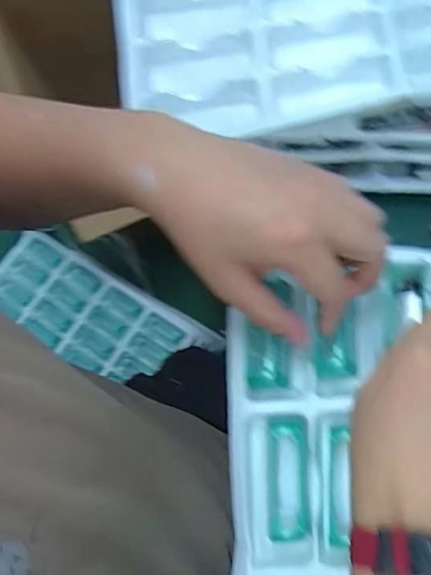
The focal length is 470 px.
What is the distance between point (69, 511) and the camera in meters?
0.26

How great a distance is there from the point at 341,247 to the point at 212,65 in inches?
11.19

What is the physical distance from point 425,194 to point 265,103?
16.9 centimetres

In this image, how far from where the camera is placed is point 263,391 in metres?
0.32

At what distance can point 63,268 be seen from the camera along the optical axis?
1175 millimetres

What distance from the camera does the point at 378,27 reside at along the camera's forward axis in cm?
43.6

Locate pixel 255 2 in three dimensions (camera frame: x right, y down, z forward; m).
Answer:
(0.049, -0.245, 0.487)

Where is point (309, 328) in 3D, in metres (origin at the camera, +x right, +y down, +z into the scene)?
(0.066, 0.031, 0.308)

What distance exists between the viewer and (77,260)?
1.19 meters

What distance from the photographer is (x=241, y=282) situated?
0.940ft

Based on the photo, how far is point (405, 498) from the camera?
193 millimetres

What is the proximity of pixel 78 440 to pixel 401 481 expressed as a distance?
189 mm

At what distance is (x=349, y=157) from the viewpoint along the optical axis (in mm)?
449

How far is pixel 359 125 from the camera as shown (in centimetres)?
43.2

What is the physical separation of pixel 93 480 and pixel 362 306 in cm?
20.4

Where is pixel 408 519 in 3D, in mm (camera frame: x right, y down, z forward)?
(91, 110, 189)

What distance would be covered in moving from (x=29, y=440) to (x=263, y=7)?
428 mm
